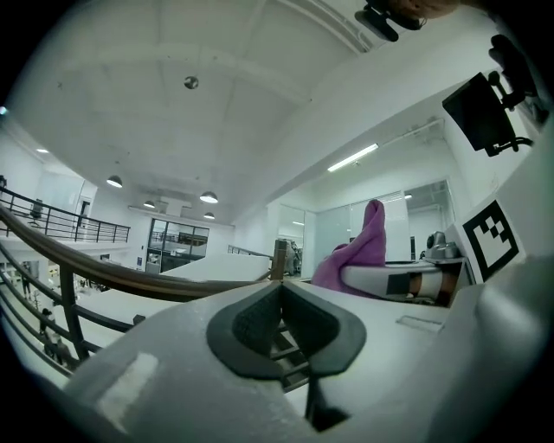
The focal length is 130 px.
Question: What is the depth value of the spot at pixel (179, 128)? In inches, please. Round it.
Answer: 95 in

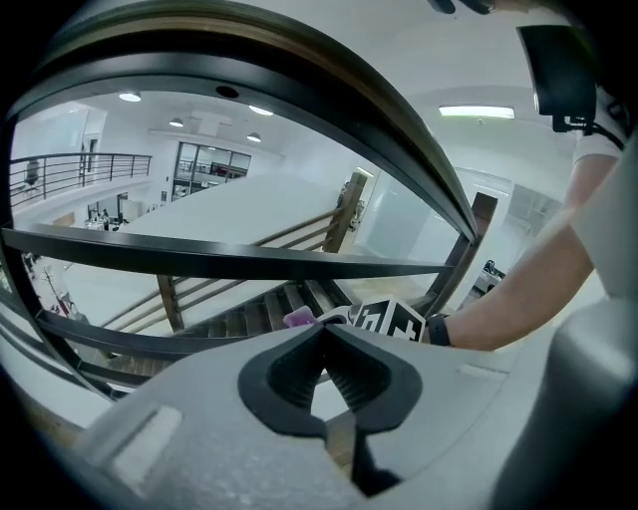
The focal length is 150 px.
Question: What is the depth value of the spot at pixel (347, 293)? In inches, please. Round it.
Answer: 62 in

